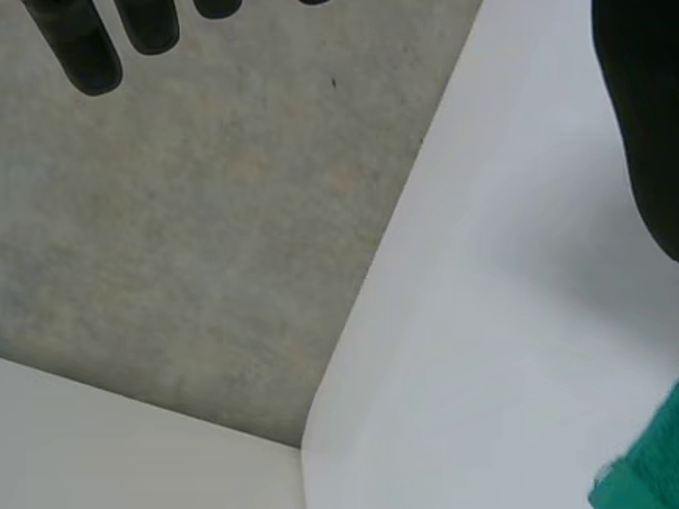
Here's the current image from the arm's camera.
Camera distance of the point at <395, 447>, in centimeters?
about 39.4 centimeters
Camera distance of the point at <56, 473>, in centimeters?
about 47.0 centimeters
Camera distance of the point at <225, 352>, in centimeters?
about 62.0 centimeters
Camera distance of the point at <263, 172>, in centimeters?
about 57.2 centimeters
